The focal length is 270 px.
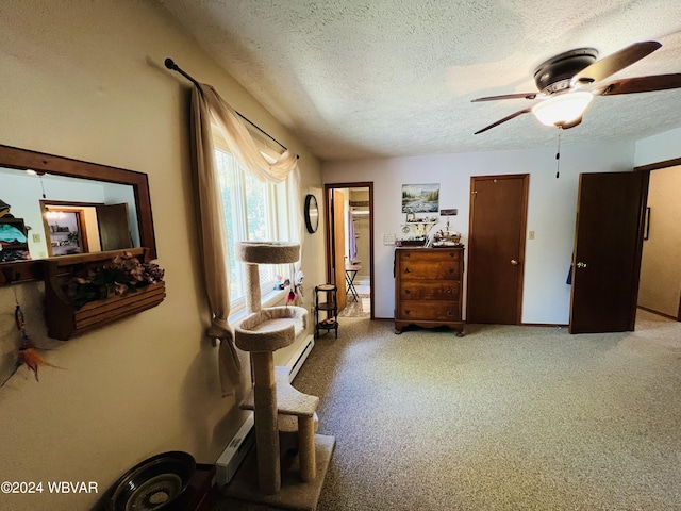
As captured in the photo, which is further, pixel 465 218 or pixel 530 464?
pixel 465 218

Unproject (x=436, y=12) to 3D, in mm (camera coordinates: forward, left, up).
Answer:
(1159, -417, 1054)

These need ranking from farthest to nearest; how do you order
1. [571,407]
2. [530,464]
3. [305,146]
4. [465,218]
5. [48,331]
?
[465,218] > [305,146] > [571,407] > [530,464] > [48,331]

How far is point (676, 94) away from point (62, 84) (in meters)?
3.59

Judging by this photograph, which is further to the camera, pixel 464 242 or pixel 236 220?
pixel 464 242

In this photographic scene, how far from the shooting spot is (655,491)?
143 centimetres

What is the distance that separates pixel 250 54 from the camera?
1.44 m

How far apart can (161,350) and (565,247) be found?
440 centimetres

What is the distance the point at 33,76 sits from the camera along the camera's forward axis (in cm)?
73

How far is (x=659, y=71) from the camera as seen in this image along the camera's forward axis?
1.68m

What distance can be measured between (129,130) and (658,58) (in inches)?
108

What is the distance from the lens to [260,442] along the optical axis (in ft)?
4.51

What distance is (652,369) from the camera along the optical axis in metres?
2.50

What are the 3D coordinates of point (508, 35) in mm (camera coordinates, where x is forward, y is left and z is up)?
(1311, -821, 1077)

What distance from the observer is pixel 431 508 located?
4.49 feet

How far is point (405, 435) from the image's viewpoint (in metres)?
1.84

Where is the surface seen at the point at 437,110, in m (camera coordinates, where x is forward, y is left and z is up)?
(2.17, -0.79, 1.18)

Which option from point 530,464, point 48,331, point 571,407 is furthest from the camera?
point 571,407

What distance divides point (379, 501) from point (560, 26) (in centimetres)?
251

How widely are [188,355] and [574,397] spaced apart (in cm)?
285

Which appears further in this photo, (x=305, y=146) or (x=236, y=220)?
(x=305, y=146)

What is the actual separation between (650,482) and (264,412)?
7.04 feet

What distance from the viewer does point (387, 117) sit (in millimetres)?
2297
